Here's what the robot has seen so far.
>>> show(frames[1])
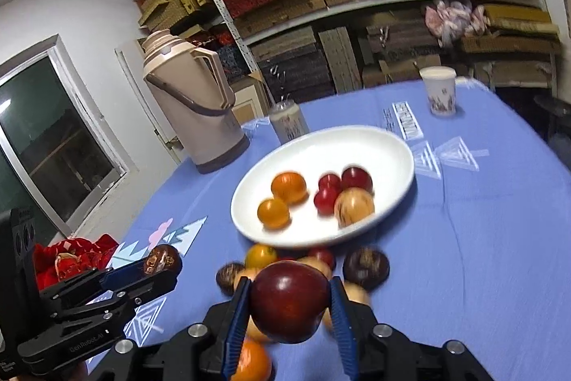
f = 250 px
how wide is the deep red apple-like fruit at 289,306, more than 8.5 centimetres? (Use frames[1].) Nope
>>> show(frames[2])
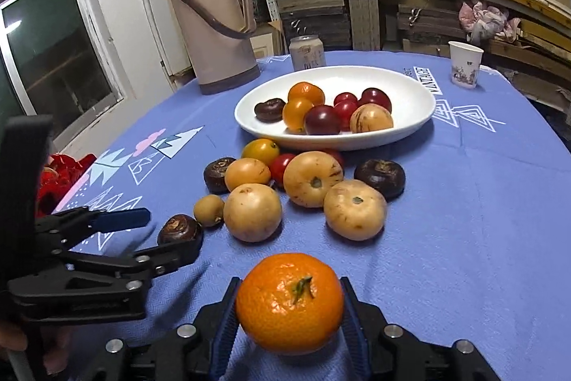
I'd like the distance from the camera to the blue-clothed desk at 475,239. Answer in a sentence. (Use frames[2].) Its depth is about 14.9 centimetres.
